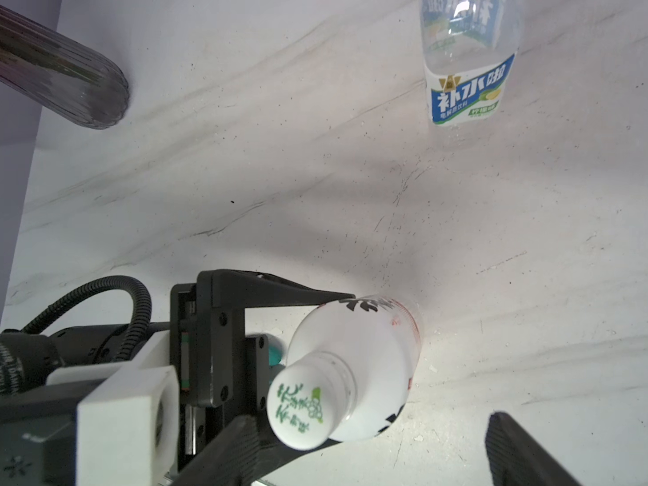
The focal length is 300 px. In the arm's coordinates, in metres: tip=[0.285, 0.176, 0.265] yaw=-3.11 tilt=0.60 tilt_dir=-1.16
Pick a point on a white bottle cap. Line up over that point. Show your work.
White bottle cap: at (312, 390)
Spot straight below the gripper: (400, 376)
Offset right in the picture ≈ -0.027 m
Offset up in the picture ≈ 0.006 m (measured parallel to the ground, though from here the point appears below the landing spot)
Picture right, in the arm's axes = (cos(yaw), sin(yaw)) = (cos(-3.11), sin(-3.11)) = (-1.000, -0.032)
Picture up, in the arm's axes = (-sin(yaw), cos(yaw)) = (0.032, -1.000)
Move = offset right · picture right + offset up · picture up = -0.027 · (-1.000, -0.032) + 0.006 · (0.032, -1.000) = (0.027, -0.005) m
Goal = tip + move = (0.285, 0.176) + (0.027, -0.005) = (0.312, 0.171) m
Distance to move = √(0.027² + (-0.005)²) = 0.027 m
Lined up before moving (within 0.02 m)? 0.027 ≥ 0.02, so no
